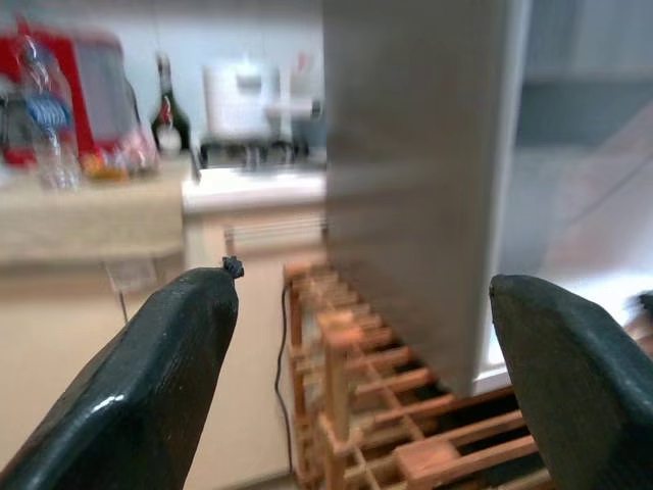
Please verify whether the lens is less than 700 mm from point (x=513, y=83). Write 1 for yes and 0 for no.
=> 1
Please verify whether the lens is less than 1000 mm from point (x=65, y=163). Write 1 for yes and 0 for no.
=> 1
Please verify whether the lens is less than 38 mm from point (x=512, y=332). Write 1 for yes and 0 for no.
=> 0
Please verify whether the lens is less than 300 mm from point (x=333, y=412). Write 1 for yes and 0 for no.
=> 0
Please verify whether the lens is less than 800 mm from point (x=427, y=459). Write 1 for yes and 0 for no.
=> 1
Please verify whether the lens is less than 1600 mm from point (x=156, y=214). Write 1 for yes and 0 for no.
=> 1
